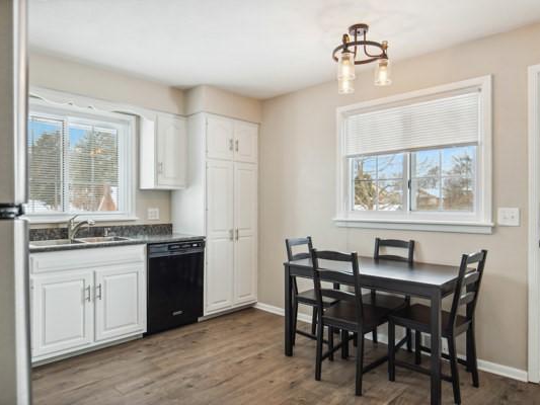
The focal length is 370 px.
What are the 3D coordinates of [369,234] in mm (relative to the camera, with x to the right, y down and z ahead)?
(926, 298, 3464)

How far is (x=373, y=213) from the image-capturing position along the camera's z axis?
3.50m

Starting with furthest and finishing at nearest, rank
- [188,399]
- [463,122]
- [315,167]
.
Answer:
1. [315,167]
2. [463,122]
3. [188,399]

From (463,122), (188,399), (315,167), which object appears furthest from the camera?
(315,167)

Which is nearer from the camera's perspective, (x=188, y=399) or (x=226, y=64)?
(x=188, y=399)

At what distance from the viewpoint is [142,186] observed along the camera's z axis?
397cm

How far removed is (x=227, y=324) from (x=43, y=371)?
1648mm

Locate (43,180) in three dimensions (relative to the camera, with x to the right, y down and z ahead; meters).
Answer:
(-2.07, -0.20, 3.39)

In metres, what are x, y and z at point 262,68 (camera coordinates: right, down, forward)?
(-0.07, -1.24, 3.44)

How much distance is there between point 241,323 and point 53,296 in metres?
1.79

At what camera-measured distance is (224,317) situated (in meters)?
4.07

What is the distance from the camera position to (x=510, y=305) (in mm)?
2668

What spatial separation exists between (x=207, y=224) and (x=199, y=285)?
2.07 ft

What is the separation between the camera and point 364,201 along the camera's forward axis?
142 inches

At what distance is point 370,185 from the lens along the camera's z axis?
3.57 metres

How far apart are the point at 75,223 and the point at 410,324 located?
3.00 meters

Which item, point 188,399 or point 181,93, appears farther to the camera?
point 181,93

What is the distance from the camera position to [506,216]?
8.82 feet

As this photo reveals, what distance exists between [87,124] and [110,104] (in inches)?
14.3

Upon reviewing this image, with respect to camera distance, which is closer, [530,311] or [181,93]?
[530,311]

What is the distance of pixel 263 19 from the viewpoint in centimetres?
254

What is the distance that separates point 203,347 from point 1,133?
10.2 ft

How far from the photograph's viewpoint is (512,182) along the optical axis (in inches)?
105
